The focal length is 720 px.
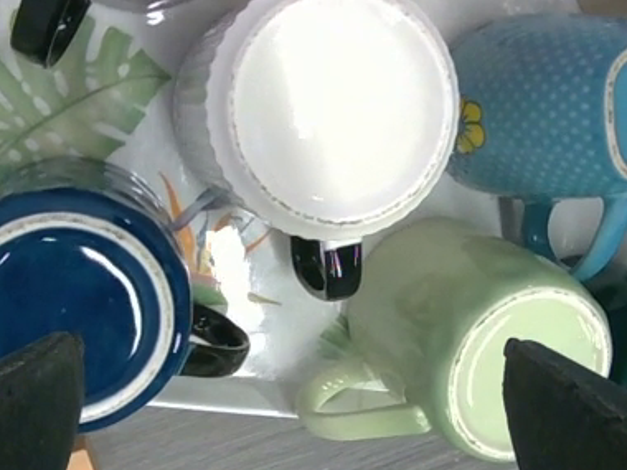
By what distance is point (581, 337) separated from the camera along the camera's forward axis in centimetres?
27.6

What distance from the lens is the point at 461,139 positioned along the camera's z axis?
309 millimetres

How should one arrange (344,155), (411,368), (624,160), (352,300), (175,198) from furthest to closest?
1. (352,300)
2. (175,198)
3. (411,368)
4. (624,160)
5. (344,155)

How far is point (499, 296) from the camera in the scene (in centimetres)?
26.3

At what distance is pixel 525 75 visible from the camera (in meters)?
0.271

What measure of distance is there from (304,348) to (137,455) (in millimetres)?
93

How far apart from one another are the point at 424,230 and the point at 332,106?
0.399 ft

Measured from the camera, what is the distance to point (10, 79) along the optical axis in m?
0.283

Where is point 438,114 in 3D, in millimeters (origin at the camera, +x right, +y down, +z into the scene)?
(41, -39, 234)

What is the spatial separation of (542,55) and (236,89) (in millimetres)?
122

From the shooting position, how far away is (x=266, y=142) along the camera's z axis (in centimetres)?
21.9

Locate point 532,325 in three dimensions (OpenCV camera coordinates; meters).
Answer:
(0.082, 0.034, 0.269)

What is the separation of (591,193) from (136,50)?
0.623ft

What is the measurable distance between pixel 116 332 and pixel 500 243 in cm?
16.6

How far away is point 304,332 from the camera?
0.339m

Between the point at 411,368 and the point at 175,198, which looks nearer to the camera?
the point at 411,368

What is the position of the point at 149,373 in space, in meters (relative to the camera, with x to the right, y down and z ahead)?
(-0.054, 0.046, 0.232)

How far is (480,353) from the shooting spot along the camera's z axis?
0.264m

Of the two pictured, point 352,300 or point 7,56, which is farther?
point 352,300

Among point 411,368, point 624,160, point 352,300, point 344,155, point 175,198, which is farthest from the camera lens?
point 352,300

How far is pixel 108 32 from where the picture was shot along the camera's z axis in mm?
291

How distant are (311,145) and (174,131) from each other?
0.099m

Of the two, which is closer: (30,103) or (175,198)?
(30,103)
